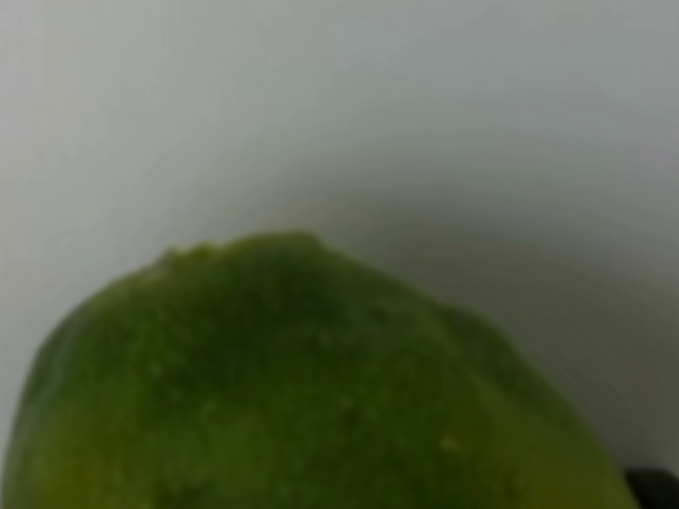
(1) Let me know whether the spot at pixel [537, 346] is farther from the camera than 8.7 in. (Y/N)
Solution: N.
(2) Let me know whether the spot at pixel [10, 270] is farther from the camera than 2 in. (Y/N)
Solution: Y.
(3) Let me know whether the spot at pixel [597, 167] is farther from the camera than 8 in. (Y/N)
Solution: N.
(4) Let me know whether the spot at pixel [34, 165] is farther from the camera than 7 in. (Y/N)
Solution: N.
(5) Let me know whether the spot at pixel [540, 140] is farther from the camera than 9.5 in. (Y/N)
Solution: N.
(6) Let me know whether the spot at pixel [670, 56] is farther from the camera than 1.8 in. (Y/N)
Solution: Y.
